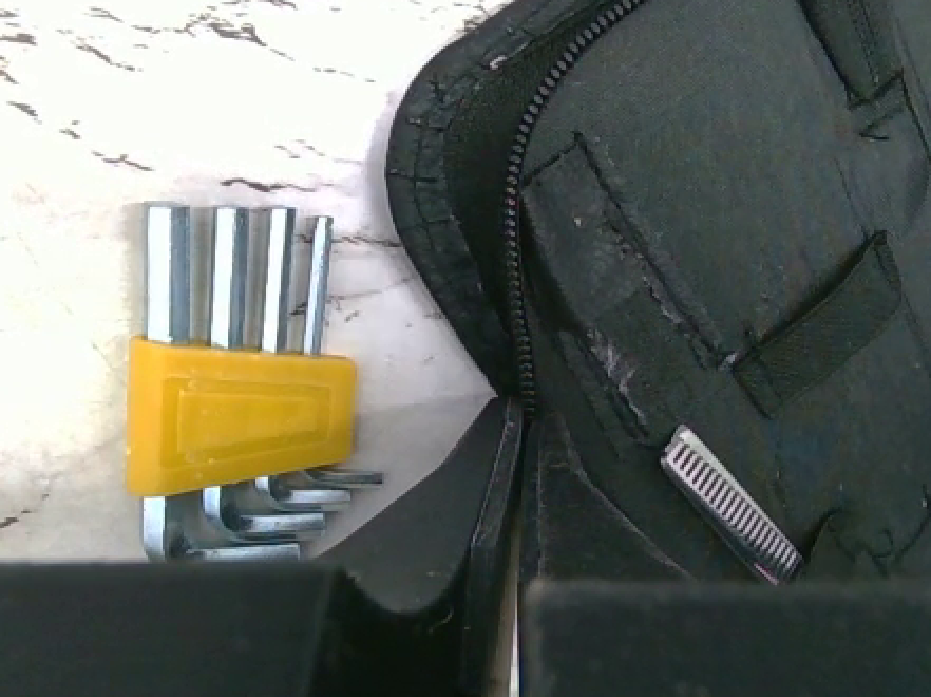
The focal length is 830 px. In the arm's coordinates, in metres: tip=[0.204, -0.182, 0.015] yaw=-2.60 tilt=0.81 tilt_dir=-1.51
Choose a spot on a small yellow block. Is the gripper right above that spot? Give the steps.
Small yellow block: pixel (218, 415)
Spot straight below the gripper: (517, 432)
Offset right in the image ≈ -0.050 m
Offset up in the image ≈ 0.010 m
Image right, in the arm's axes = (cos(yaw), sin(yaw)) = (cos(-2.60), sin(-2.60)) = (-0.857, -0.516)
Image up, in the arm's axes = (-sin(yaw), cos(yaw)) = (0.516, -0.857)
Move = offset right * image right + offset up * image up = -0.050 * (-0.857, -0.516) + 0.010 * (0.516, -0.857) = (0.048, 0.017) m
Goal = tip + move = (0.204, -0.182) + (0.048, 0.017) = (0.252, -0.165) m
Distance to move = sqrt(0.048^2 + 0.017^2) = 0.051 m
Lined up (within 0.02 m)? 0.051 >= 0.02, so no
